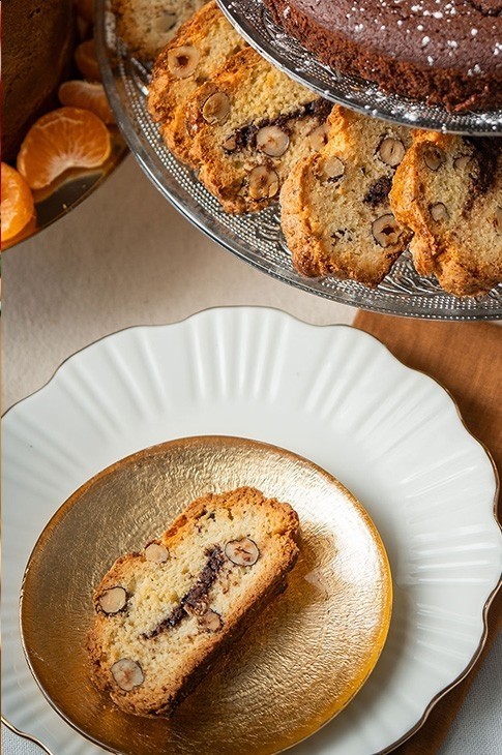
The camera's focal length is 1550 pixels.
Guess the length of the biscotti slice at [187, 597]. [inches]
3.7 in, roughly.

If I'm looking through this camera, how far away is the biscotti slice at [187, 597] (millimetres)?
Looks like 583 mm.

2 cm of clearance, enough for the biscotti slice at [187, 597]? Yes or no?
no

